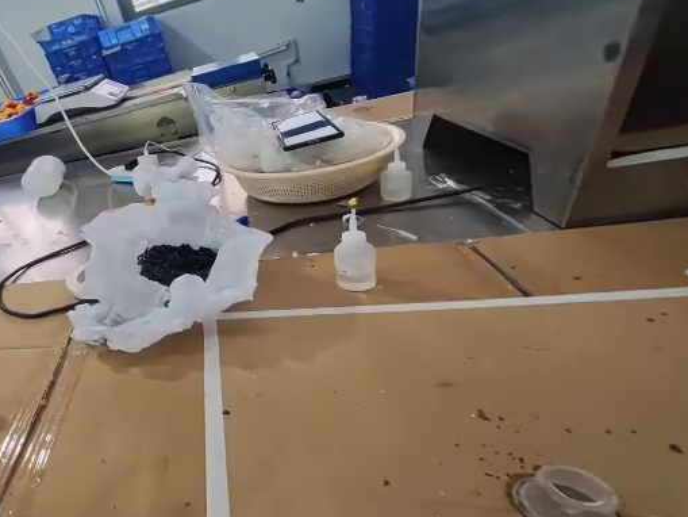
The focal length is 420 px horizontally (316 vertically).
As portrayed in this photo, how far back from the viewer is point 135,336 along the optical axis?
1.226 ft

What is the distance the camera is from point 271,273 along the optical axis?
1.744ft

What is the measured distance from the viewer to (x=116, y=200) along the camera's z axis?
90.4 centimetres

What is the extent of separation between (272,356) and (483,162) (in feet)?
1.81

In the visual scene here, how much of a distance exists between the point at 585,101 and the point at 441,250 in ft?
0.68

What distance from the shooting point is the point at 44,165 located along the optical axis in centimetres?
80.5

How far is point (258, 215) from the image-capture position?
2.275ft

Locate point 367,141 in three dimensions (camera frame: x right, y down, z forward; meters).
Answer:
(0.032, -0.217, 0.696)

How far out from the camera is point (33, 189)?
0.79 m

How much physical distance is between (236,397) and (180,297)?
0.12m

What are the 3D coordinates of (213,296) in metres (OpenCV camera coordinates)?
(-0.103, 0.047, 0.389)

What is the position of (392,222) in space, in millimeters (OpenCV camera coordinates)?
(55, -61, 657)

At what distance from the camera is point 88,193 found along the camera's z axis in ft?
2.88

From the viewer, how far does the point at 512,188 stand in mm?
723

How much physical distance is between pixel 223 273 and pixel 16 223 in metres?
0.57

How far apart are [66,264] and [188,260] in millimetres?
214

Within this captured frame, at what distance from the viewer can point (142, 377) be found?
37.9 centimetres

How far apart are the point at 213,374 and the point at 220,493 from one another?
0.402ft
